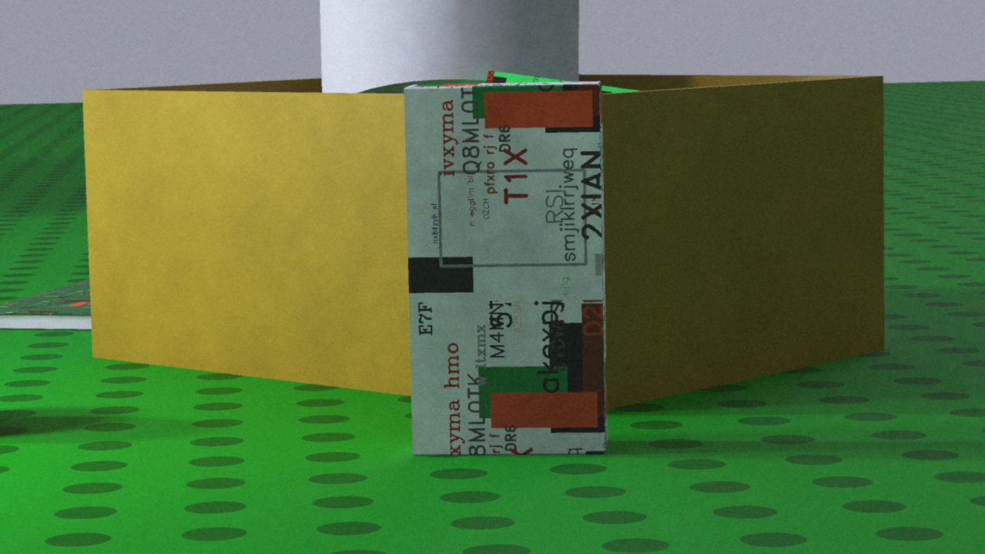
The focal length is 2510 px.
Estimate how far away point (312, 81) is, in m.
1.724
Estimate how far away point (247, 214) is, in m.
1.491
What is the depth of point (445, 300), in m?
1.218
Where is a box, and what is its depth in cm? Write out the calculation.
Pixel: (506, 268)
Edge pixels: (502, 83), (509, 454)
Size in the image = sqrt((509 - 502)^2 + (454 - 83)^2) = 371 px
Actual size: about 18.1 cm
Depth = focal length * actual size / size in the image = 2510 * 18.1 / 371 = 122.5 cm
